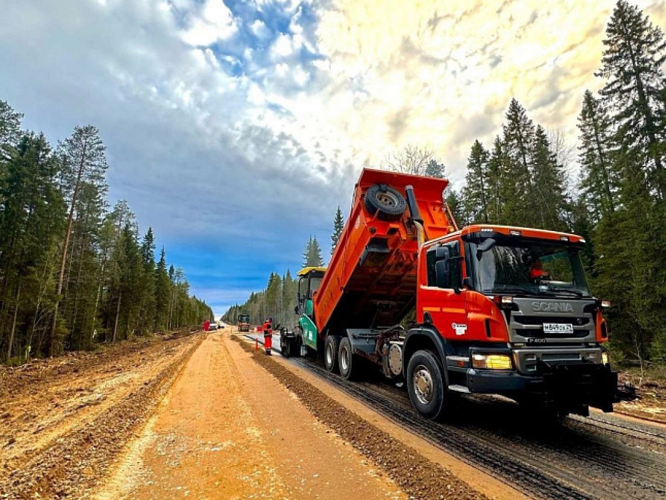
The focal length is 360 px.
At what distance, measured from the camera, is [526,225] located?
20.3 metres

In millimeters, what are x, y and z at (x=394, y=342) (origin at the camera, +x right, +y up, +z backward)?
(1224, -1811, -6935)

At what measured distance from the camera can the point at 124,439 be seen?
4749 millimetres

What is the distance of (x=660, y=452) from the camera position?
12.7ft

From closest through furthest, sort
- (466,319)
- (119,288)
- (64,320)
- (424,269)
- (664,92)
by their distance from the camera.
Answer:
(466,319), (424,269), (664,92), (64,320), (119,288)

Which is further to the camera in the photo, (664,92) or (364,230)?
(664,92)

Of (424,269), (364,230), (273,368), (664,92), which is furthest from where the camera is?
(664,92)

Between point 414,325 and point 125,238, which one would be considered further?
point 125,238

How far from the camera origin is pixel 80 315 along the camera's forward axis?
2553cm

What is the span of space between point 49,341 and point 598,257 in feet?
108

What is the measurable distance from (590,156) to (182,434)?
32.5 meters

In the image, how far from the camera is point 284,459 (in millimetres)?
4027

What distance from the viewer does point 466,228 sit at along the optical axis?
4982 mm

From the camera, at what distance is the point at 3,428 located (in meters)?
5.97

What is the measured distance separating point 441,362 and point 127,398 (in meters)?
6.06

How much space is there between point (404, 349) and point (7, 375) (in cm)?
1487

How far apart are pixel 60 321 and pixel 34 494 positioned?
22.2m

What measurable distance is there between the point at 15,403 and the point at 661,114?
83.5 feet

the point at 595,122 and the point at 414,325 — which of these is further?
the point at 595,122

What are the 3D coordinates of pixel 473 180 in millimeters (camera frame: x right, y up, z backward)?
(11967, 5884, -29899)

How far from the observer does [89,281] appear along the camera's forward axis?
25.8 m

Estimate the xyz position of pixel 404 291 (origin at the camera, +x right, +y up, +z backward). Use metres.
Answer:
(1.81, -1.04, -8.90)

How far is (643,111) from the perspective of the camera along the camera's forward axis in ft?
53.4
